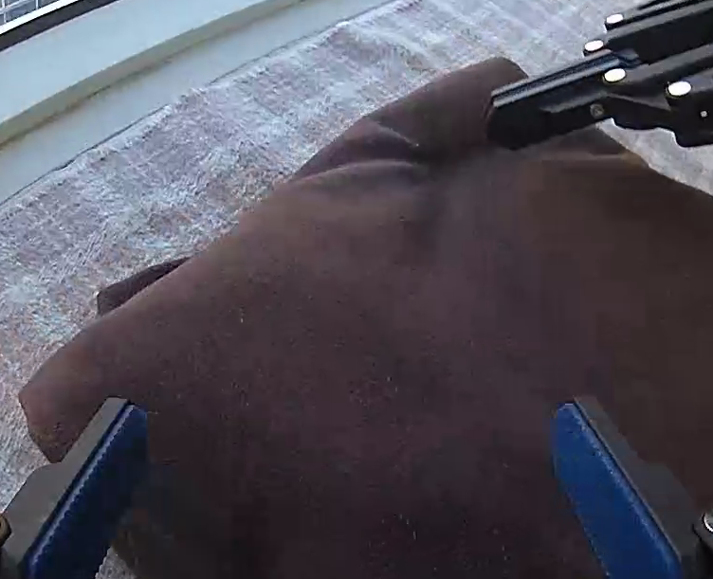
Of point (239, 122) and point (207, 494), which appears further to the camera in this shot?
point (239, 122)

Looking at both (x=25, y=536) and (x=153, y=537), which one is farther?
(x=153, y=537)

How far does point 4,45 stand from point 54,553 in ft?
0.747

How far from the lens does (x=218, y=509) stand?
0.424 ft

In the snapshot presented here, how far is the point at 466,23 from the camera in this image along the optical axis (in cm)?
36.5

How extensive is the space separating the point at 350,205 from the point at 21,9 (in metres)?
0.184

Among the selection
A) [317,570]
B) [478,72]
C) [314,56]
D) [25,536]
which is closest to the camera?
[25,536]

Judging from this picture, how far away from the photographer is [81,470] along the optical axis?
85 mm

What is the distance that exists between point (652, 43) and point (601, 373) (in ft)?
0.398

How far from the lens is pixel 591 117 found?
173 millimetres

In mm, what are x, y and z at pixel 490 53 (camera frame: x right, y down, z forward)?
(88, -152, 350)

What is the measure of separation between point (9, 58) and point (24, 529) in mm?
218

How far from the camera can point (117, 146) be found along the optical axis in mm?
226

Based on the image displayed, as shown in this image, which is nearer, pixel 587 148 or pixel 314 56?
pixel 587 148

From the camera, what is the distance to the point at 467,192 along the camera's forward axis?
194 mm

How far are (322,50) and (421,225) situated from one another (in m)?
0.168

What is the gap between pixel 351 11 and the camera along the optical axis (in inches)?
12.96

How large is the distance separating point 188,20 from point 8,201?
0.425 ft

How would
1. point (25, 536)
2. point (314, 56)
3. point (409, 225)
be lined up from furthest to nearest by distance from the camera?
point (314, 56) → point (409, 225) → point (25, 536)

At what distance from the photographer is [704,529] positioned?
67mm

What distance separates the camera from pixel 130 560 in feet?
0.430

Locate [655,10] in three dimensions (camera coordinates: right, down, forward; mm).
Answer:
(116, -105, 184)

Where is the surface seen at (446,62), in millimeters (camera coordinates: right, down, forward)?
(54, -135, 327)
